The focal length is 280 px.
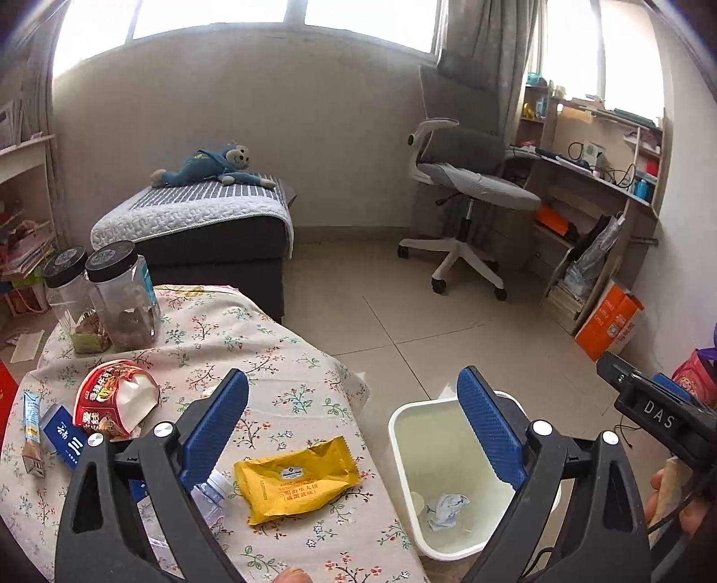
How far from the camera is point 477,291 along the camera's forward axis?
45.64 inches

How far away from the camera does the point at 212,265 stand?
24.66 inches

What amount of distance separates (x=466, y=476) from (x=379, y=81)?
4.776 feet

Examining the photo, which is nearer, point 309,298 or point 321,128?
point 309,298

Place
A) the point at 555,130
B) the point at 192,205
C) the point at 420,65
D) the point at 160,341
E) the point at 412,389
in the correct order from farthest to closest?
the point at 555,130, the point at 420,65, the point at 412,389, the point at 192,205, the point at 160,341

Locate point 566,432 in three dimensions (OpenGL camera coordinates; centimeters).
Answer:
(63.1, -40.1, -56.1)

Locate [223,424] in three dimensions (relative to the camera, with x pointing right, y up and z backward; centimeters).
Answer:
(-4.7, -4.6, -8.5)

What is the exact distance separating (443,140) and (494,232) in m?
0.61

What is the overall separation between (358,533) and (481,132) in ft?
4.90

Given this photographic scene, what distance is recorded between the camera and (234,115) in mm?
887

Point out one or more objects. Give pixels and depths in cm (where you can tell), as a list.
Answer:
- floral-cloth table (278,354): 39.7 cm
- crumpled white paper ball (446,511): 37.4 cm
- cream trash bin (448,406): 35.3 cm
- grey office chair (466,189): 85.9 cm
- blue box (65,442)
- blue plush (199,167): 73.6 cm

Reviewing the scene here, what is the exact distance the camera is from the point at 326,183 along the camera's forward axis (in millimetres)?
1216

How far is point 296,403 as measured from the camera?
0.33 metres

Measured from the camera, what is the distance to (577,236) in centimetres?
109.4

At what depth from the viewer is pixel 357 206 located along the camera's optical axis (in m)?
1.33

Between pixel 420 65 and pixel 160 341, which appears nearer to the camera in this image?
pixel 160 341

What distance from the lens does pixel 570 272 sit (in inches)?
38.27

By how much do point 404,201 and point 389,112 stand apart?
0.49 m
